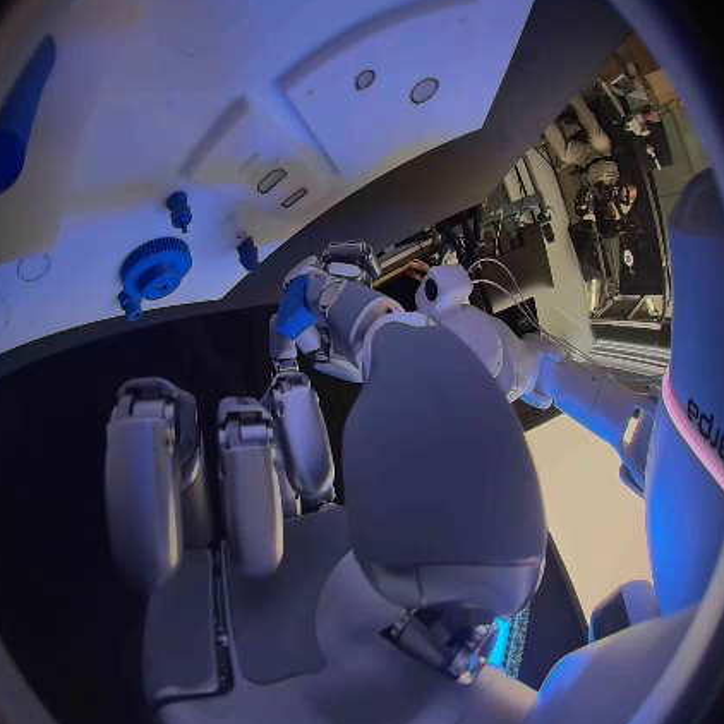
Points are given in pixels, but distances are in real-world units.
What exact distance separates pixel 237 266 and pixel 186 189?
0.152m

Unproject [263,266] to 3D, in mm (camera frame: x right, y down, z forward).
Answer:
(-143, -114, 309)

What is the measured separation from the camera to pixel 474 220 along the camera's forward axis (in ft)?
1.933

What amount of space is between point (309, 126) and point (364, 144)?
5.7 cm

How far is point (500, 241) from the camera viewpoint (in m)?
1.146

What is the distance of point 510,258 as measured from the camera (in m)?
1.136

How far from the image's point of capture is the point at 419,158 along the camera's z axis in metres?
0.224

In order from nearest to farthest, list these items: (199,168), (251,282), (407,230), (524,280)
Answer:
(199,168) → (251,282) → (407,230) → (524,280)

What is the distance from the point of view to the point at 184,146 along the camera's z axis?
3.07 inches

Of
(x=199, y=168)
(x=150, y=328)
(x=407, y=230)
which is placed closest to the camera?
(x=199, y=168)

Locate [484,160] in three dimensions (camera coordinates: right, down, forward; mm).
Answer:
(193, -247, 280)

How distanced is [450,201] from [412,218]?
0.086m

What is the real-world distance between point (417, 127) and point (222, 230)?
0.596 feet

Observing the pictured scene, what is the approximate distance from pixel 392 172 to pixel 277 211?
139mm

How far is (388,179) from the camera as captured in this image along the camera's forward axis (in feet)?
0.804

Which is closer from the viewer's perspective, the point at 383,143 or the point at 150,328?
the point at 383,143

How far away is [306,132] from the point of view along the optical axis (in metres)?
0.121

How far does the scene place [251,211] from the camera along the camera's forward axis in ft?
0.560

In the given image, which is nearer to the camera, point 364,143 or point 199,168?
point 199,168

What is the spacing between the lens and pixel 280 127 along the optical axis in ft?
0.341

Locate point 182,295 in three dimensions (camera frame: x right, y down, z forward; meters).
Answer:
(-0.216, -0.068, 0.223)

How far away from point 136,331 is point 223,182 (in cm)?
25.0
